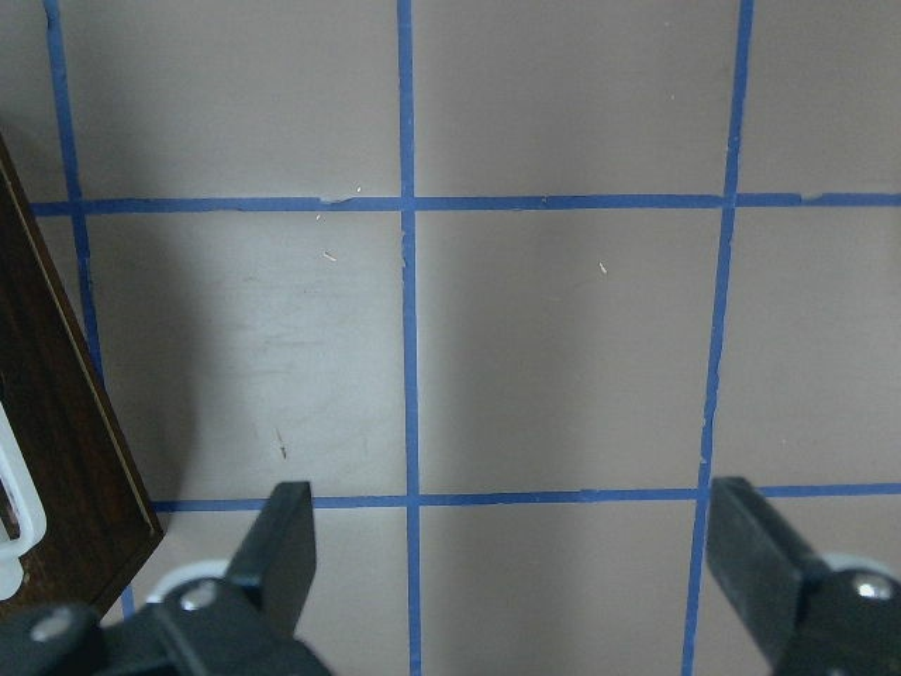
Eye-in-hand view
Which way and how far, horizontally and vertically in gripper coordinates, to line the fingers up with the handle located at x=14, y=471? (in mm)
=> 245 mm to the left, 67 mm down.
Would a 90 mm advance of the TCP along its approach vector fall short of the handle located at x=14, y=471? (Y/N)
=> Y.
